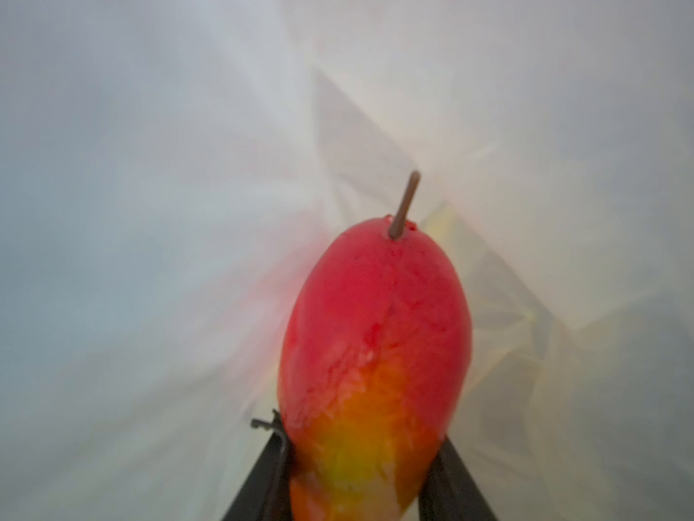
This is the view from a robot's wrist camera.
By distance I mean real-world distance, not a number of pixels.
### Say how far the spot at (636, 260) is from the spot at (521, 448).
around 91 mm

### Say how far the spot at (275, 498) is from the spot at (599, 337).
around 140 mm

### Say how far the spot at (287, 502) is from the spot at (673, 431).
around 135 mm

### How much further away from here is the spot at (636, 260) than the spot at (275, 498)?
around 75 mm

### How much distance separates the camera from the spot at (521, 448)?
around 134 mm

